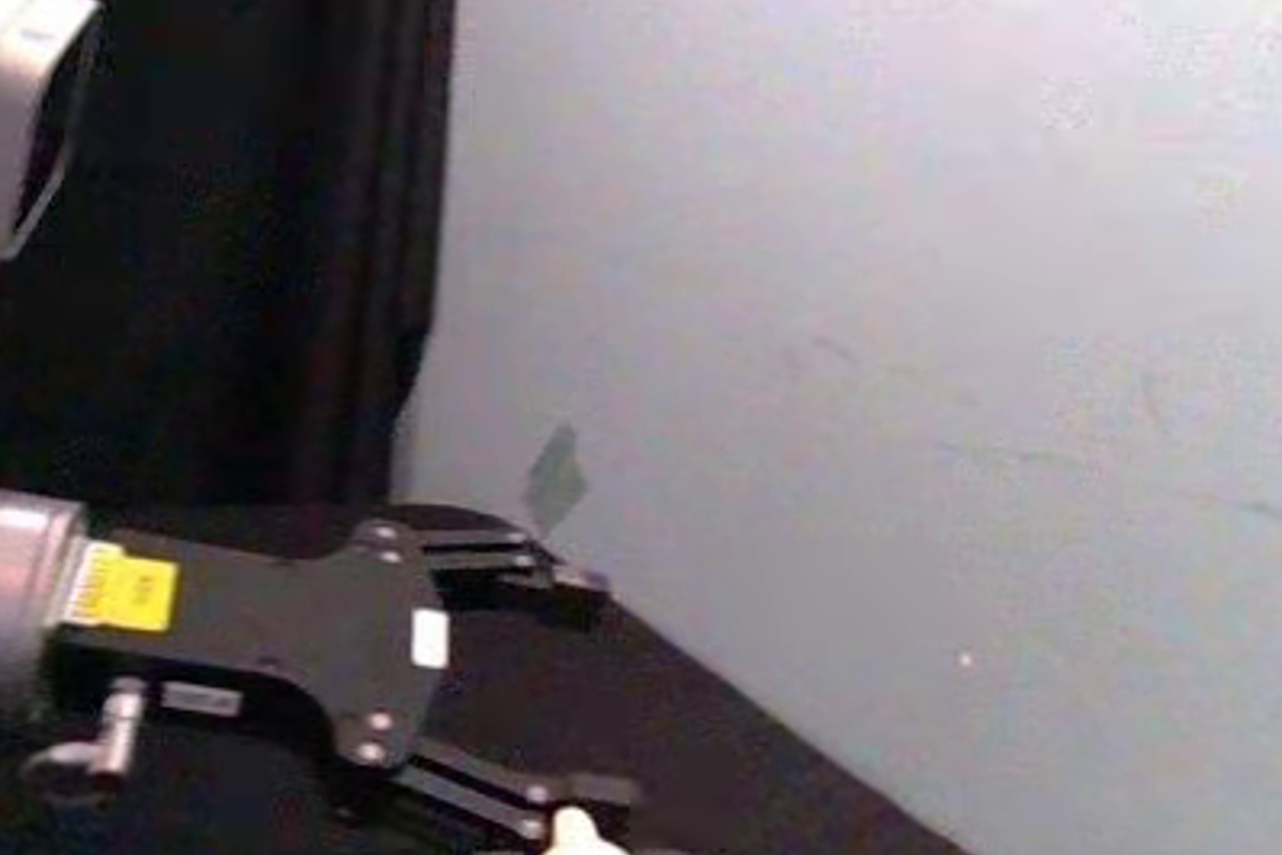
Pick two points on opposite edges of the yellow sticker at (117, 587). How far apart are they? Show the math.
True size ≈ 2.3 cm
Endpoints: (82, 580), (173, 599)
Size in the image = sqrt((173 - 82)^2 + (599 - 580)^2) = 93 px
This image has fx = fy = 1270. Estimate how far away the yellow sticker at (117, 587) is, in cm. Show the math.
Distance = focal length * true size / size in the image = 1270 * 2.3 / 93 = 31.4 cm
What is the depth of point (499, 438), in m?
0.882
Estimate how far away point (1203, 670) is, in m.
0.442
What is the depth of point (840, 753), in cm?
60.1
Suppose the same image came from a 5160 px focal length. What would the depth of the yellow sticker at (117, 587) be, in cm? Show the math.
Distance = focal length * true size / size in the image = 5160 * 2.3 / 93 = 127.6 cm
